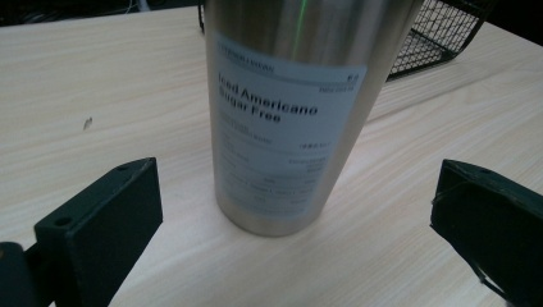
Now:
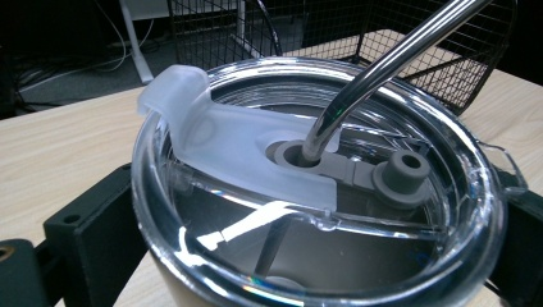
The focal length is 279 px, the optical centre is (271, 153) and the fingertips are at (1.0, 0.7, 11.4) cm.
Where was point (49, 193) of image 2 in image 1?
[79, 82]
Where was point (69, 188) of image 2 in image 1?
[97, 80]
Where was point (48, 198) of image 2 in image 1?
[78, 86]
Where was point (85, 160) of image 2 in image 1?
[109, 61]
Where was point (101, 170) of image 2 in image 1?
[126, 70]
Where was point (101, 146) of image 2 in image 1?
[124, 52]
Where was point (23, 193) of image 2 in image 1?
[56, 80]
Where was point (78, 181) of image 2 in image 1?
[105, 75]
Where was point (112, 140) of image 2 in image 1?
[134, 48]
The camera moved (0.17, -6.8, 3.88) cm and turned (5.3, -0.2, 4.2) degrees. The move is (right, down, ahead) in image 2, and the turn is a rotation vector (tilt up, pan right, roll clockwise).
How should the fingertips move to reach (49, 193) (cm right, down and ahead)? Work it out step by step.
Same point in image 1: (79, 82)
Lens distortion: small
With the camera's turn undone = (79, 82) rotated by (-5.3, 0.2, -4.2) degrees = (80, 123)
Parallax in y = 123 - 193 = -70 px
Pixels from centre = 123 - 153 = -30 px
Depth = (focal length * move down - pixels from centre * move ahead) / parallax = (279 * (-6.8) - (-30) * 3.88) / (-70) = (-1897.2 - (-116.4)) / (-70) = -1780.8 / (-70) = 25.4 cm
Right of the camera: about -20.5 cm
Down from the camera: about 3.7 cm
Offset = (right, down, depth) - fingertips = (-20.5, 3.7, 25.4) - (1.0, 0.7, 11.4) = (-21.5, 3.0, 14.0) cm
Would closing now pinch that exact spot? no
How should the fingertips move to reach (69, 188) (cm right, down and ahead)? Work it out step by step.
Same point in image 1: (97, 80)
Lens distortion: small
With the camera's turn undone = (97, 80) rotated by (-5.3, 0.2, -4.2) degrees = (98, 120)
Parallax in y = 120 - 188 = -68 px
Pixels from centre = 120 - 153 = -33 px
Depth = (focal length * move down - pixels from centre * move ahead) / parallax = (279 * (-6.8) - (-33) * 3.88) / (-68) = (-1897.2 - (-128.04)) / (-68) = -1769.16 / (-68) = 26.0 cm
Right of the camera: about -19.0 cm
Down from the camera: about 3.3 cm
Offset = (right, down, depth) - fingertips = (-19.0, 3.3, 26.0) - (1.0, 0.7, 11.4) = (-20.0, 2.6, 14.6) cm
Would closing now pinch that exact spot? no
